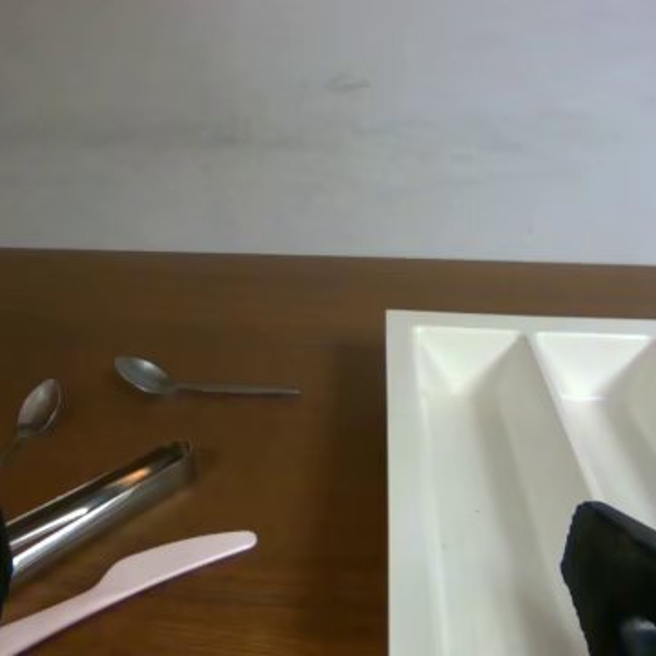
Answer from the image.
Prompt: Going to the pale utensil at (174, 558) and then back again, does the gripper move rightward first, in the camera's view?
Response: No.

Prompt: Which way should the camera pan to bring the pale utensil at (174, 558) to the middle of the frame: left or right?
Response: Left.

